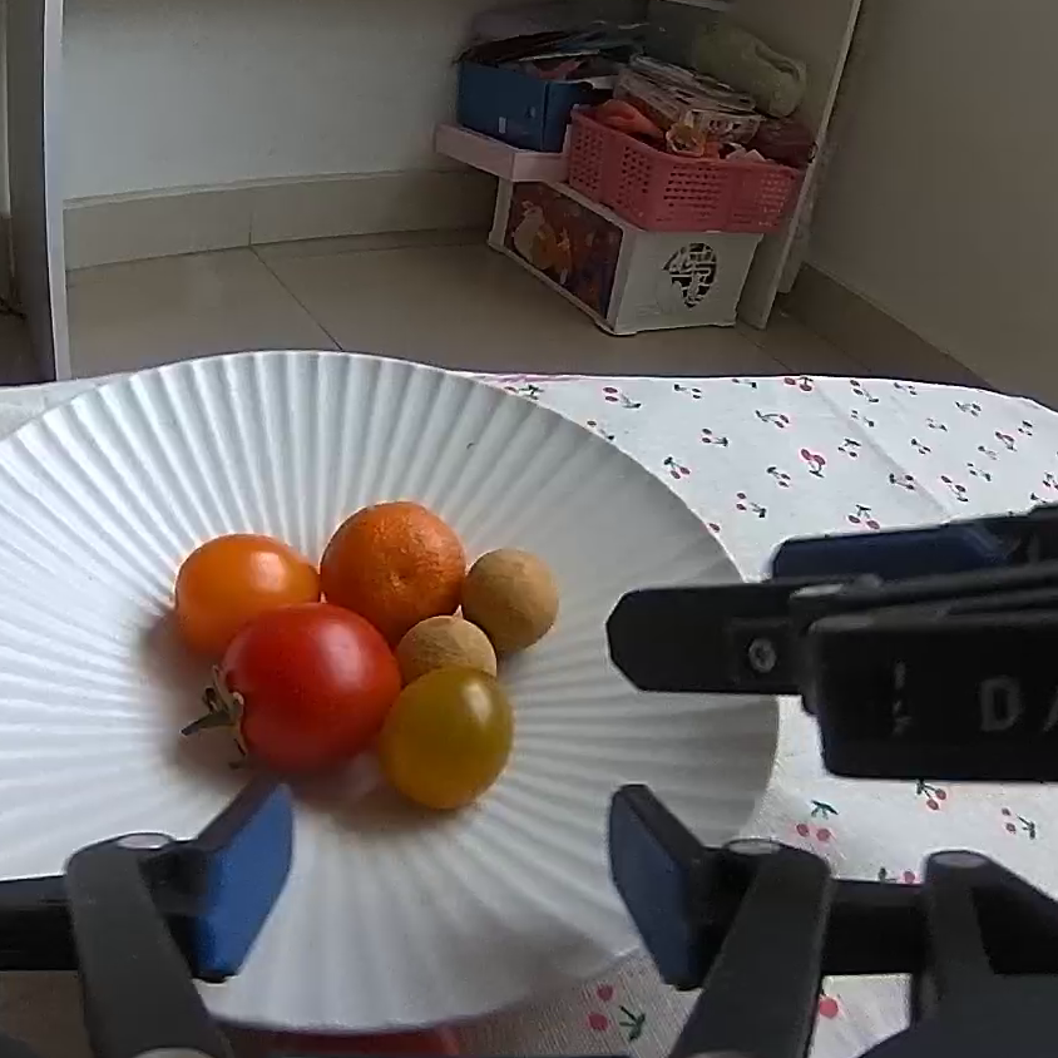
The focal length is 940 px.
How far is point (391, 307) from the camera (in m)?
1.152
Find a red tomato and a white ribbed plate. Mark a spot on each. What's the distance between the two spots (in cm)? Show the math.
Red tomato: at (307, 683), depth ≈ 19.7 cm
White ribbed plate: at (36, 678), depth ≈ 19.8 cm
Difference in the image plane ≈ 6.4 cm
Depth difference = 19.8 − 19.7 = 0.1 cm
Total distance = √(difference in the image plane² + depth difference²) = √(6.4² + 0.1²) = 6.4 cm
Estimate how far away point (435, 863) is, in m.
0.187
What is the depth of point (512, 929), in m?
0.165
